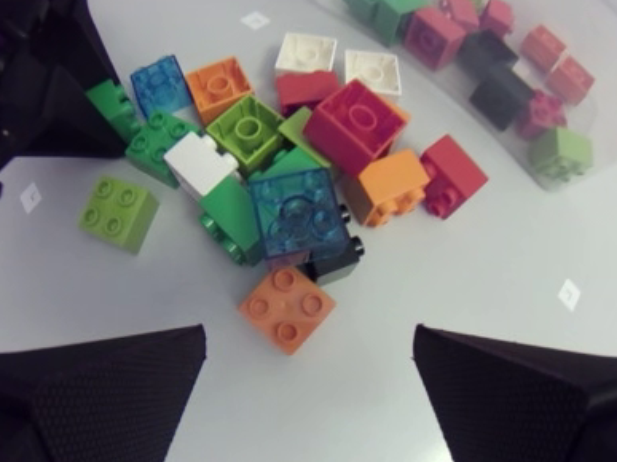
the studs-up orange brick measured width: 32 millimeters
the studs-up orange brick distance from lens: 154 millimeters
